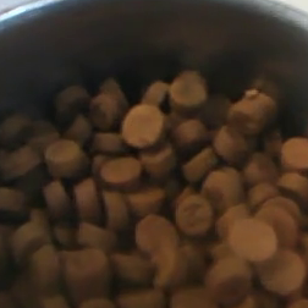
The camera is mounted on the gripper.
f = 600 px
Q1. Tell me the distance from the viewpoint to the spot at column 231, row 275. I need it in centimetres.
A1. roughly 8.1 centimetres

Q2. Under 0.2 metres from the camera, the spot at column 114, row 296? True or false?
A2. true

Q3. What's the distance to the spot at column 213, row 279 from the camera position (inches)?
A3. roughly 3.2 inches

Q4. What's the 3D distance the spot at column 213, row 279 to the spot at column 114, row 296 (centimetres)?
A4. roughly 1.4 centimetres

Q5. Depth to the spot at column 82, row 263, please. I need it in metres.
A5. roughly 0.086 metres

